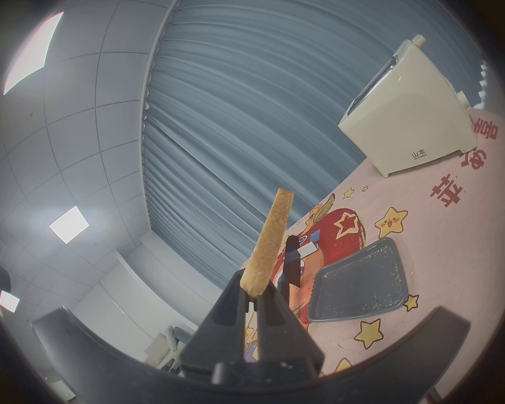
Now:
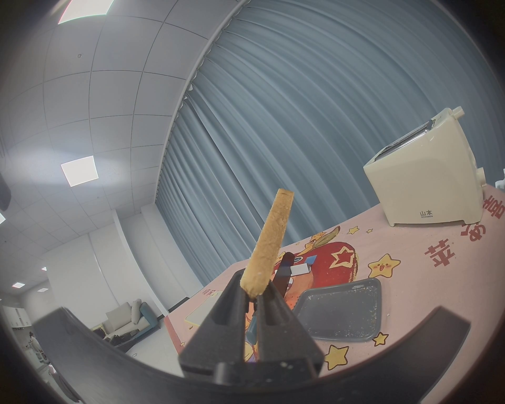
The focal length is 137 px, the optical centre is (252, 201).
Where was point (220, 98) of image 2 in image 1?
[178, 106]
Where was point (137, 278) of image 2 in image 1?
[160, 307]
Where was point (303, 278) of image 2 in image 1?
[313, 257]
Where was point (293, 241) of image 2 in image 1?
[293, 221]
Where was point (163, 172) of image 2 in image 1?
[148, 197]
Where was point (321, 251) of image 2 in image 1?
[323, 224]
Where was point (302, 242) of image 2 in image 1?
[303, 221]
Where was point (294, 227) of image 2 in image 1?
[291, 208]
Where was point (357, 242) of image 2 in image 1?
[356, 203]
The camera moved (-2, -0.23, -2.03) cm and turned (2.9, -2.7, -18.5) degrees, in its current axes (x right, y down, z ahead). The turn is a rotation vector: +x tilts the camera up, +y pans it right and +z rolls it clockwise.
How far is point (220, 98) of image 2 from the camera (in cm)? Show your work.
In image 1: (178, 106)
Lens distortion: too large to triangulate
Depth by eye ≈ 117.8 cm
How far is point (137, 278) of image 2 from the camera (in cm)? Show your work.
In image 1: (160, 307)
Lens distortion: too large to triangulate
Depth by eye ≈ 224.5 cm
